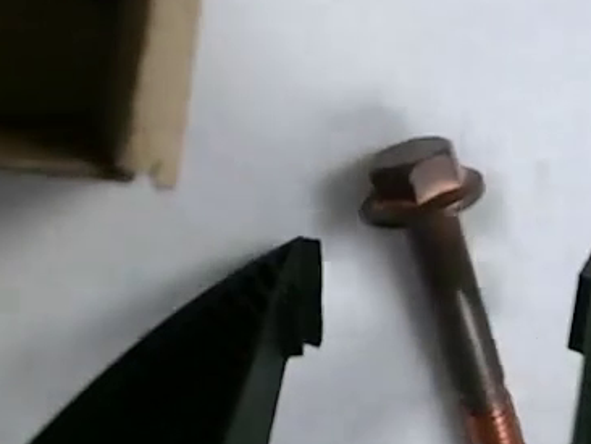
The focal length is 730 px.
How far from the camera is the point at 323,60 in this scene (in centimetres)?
14.9

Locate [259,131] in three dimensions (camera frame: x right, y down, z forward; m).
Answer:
(-0.008, -0.019, 0.150)

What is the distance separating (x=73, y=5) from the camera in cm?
13.7

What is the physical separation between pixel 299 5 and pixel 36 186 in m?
0.06

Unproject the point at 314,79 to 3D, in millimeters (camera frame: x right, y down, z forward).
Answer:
(4, -30, 150)

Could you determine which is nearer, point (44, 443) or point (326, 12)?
point (44, 443)

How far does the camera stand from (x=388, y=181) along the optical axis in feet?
0.47

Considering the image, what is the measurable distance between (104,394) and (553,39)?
0.12m

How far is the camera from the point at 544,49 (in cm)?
15.5

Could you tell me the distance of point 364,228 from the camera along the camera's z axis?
158 mm

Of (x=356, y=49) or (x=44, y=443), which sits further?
(x=356, y=49)

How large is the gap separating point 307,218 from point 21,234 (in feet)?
0.18

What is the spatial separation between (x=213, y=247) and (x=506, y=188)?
0.07 meters

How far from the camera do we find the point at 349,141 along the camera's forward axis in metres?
0.15

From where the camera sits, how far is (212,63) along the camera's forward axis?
14.6 centimetres

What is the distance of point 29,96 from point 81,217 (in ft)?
0.08

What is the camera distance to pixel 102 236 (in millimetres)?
150

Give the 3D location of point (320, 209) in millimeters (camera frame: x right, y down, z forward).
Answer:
(5, -3, 156)

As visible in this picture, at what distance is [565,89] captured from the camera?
15.9 cm

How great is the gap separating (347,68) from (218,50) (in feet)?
0.09
